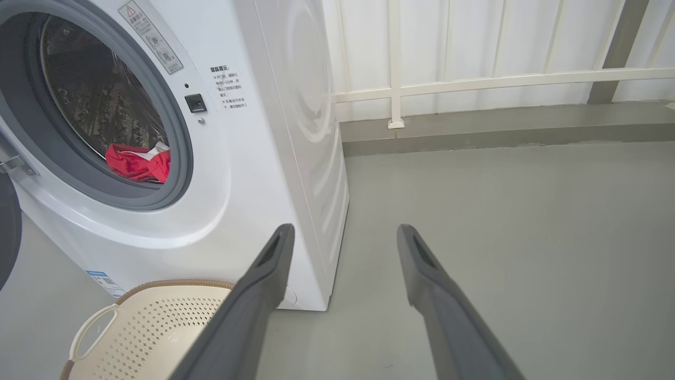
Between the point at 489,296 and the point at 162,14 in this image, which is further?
the point at 489,296

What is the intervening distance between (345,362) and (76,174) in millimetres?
574

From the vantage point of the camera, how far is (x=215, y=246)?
0.44 meters

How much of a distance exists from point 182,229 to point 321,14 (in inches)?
20.28

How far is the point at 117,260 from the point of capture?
1.723 feet

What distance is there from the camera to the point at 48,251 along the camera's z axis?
822 mm

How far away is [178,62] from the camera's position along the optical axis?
29.0 centimetres

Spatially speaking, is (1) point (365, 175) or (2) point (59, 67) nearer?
(2) point (59, 67)

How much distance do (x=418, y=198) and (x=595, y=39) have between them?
0.84m

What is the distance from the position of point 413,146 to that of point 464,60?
359mm

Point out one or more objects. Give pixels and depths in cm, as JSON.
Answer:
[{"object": "white railing", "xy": [474, 82], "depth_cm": 92.6}]

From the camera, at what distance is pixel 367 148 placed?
104.1 centimetres

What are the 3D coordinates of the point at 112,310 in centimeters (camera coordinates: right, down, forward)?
(-42.2, 23.0, 47.3)

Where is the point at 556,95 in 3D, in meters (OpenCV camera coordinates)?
(0.901, -0.379, 1.015)

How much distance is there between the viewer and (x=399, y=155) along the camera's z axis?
1018 millimetres

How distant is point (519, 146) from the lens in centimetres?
92.2

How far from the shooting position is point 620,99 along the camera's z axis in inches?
38.09

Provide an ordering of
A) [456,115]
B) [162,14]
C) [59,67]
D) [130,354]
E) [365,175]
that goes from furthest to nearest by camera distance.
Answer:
[456,115], [365,175], [130,354], [59,67], [162,14]
